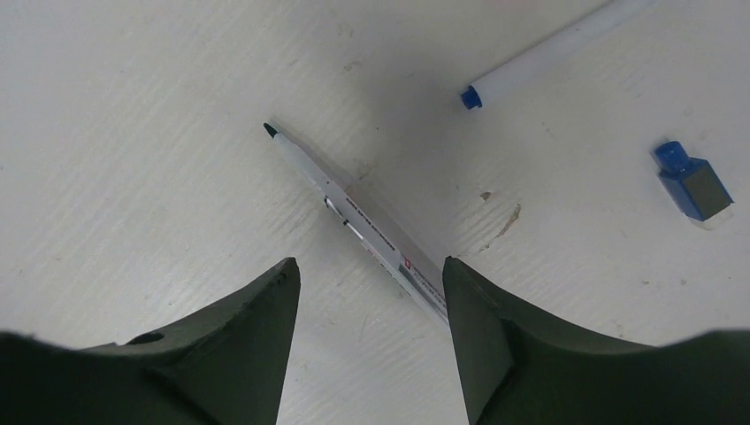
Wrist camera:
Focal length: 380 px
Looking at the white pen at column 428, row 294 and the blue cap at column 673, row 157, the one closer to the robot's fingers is the white pen.
